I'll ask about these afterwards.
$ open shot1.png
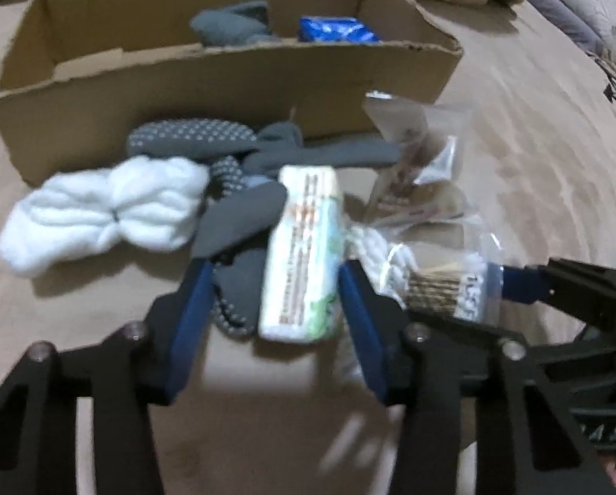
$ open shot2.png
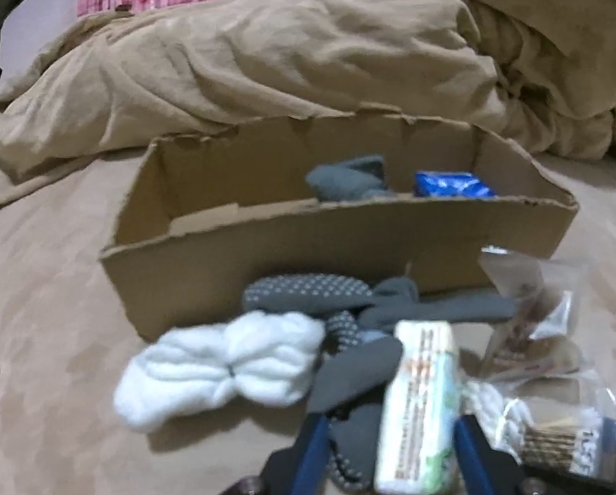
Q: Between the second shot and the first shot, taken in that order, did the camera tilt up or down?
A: Down.
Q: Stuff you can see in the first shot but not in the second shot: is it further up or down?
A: Down.
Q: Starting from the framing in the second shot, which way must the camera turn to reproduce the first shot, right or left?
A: Right.
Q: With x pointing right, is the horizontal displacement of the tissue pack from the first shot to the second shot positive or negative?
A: Positive.
